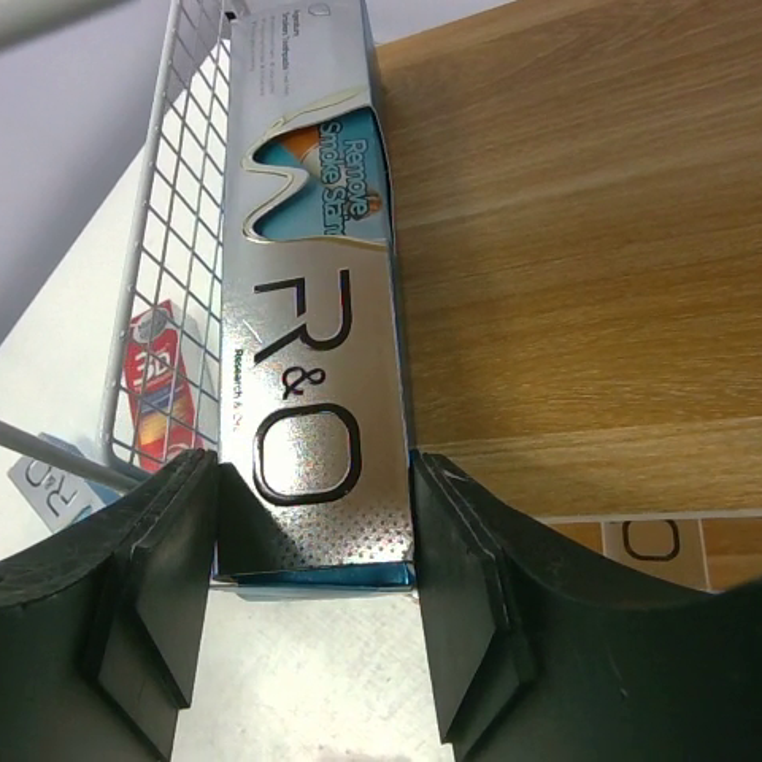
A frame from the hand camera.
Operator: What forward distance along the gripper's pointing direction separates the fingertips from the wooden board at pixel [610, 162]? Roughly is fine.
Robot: That'd be 9 centimeters.
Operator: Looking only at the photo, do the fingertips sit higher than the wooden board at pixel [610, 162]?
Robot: No.
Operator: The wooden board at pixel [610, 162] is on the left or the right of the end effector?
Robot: Pretty sure it's right.
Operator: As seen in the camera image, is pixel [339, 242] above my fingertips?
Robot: Yes.
